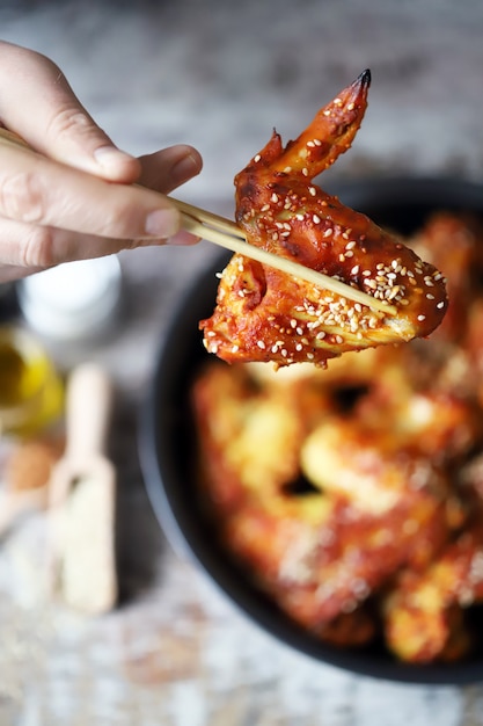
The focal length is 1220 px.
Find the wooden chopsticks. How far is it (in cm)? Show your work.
Location: (290, 267)
Edges: (169, 197), (394, 313)
Apparent span = sqrt((394 - 169)^2 + (313 - 197)^2) = 253 px
True span: about 7.2 cm
Depth = focal length * true span / apparent span = 1220 * 7.2 / 253 = 34.7 cm
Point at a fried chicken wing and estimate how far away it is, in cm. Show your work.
Location: (321, 247)
Edges: (316, 115), (316, 363)
Apparent span = 363 - 115 = 248 px
True span: about 7.3 cm
Depth = focal length * true span / apparent span = 1220 * 7.3 / 248 = 35.9 cm
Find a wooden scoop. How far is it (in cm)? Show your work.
Location: (83, 498)
Edges: (83, 611), (86, 363)
Apparent span = sqrt((86 - 83)^2 + (611 - 363)^2) = 248 px
True span: about 11.3 cm
Depth = focal length * true span / apparent span = 1220 * 11.3 / 248 = 55.6 cm
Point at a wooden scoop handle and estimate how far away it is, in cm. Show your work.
Location: (87, 413)
Edges: (83, 463), (92, 363)
Apparent span = sqrt((92 - 83)^2 + (463 - 363)^2) = 100 px
True span: about 4.7 cm
Depth = focal length * true span / apparent span = 1220 * 4.7 / 100 = 57.3 cm
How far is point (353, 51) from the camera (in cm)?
67.3
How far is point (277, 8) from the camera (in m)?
0.689
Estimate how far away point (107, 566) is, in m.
0.542
